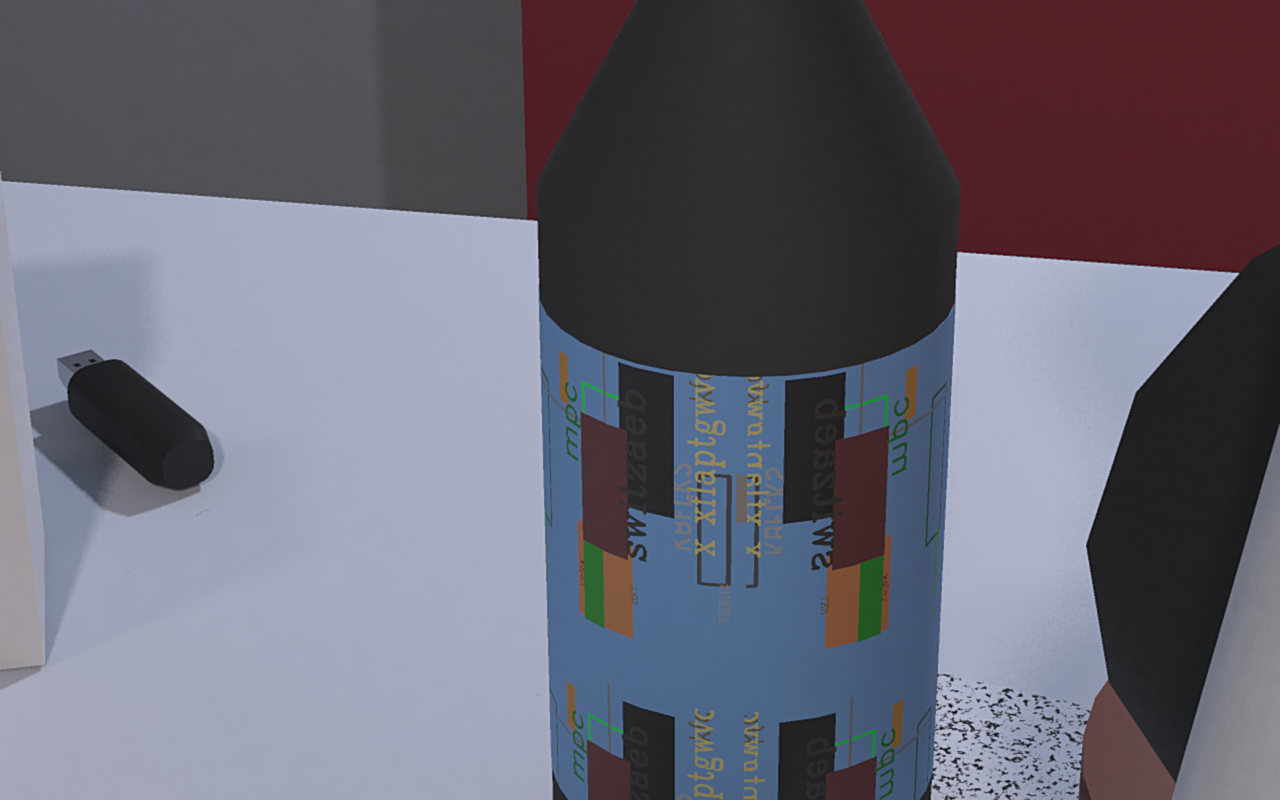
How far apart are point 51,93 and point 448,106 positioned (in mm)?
393

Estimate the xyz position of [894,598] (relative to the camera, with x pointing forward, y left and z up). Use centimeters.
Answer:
(38.9, -3.7, -2.9)

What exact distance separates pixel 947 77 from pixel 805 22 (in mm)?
1703

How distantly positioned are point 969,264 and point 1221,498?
44.8 centimetres

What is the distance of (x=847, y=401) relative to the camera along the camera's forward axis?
0.369m

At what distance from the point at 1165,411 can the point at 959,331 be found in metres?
0.402

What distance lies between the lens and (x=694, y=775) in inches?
15.52

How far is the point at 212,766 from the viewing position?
0.451 m

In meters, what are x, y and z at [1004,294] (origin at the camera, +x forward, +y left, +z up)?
(0.621, -0.084, 0.024)

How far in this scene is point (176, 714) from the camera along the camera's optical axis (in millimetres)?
466

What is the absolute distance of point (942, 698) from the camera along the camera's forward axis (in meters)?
0.467

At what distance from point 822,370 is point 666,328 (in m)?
0.022

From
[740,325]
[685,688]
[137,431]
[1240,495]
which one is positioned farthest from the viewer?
[137,431]

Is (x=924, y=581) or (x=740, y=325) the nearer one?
(x=740, y=325)

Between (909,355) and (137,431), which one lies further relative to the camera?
(137,431)

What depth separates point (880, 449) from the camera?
37.6 cm

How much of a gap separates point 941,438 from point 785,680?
41 millimetres

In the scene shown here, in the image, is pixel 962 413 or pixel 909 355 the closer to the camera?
pixel 909 355

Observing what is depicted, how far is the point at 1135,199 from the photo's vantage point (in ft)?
6.725

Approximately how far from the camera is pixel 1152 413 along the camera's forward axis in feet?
0.668

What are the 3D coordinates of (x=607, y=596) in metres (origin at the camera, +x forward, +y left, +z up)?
(0.389, 0.005, -0.028)

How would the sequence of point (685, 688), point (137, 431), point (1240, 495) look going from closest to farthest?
1. point (1240, 495)
2. point (685, 688)
3. point (137, 431)

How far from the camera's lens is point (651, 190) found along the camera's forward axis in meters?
0.361
